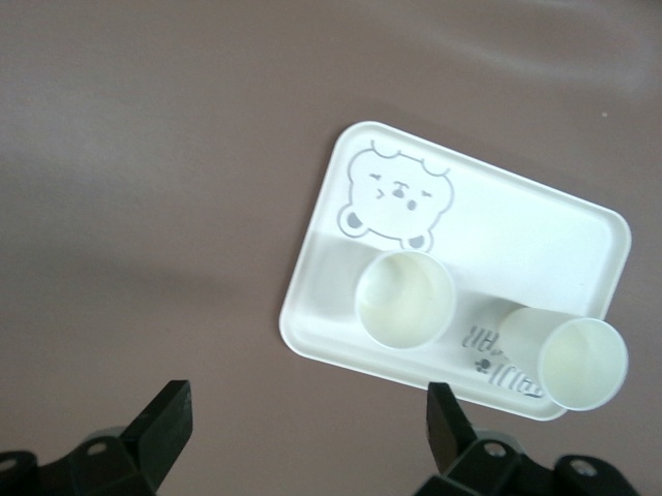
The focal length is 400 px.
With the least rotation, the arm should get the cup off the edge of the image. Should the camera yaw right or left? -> left
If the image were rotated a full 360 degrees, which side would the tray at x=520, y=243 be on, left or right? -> right
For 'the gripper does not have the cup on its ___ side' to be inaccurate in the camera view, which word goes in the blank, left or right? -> right
